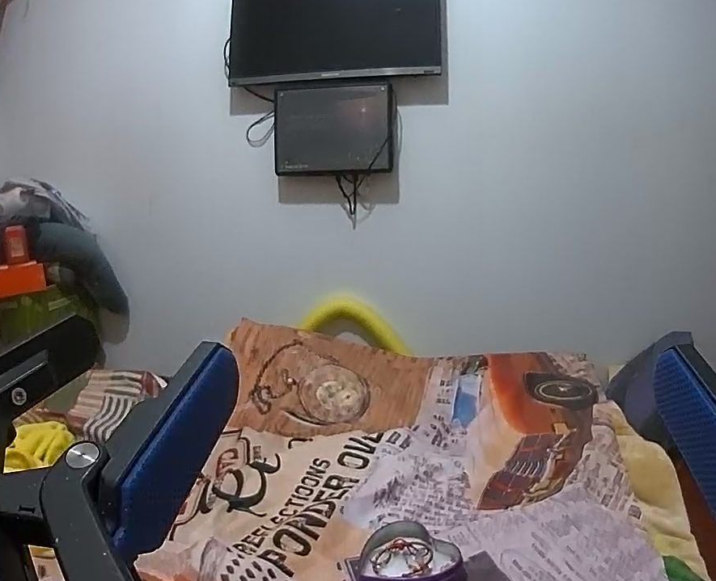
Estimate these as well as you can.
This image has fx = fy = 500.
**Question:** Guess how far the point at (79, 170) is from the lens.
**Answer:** 1.79 m.

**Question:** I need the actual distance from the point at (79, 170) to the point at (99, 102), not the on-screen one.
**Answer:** My estimate is 0.28 m.

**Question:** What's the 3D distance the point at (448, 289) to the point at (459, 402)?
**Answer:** Estimated: 0.77 m.

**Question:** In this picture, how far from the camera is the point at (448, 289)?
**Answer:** It's about 1.67 m away.

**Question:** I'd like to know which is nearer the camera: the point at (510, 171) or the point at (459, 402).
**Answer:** The point at (459, 402).

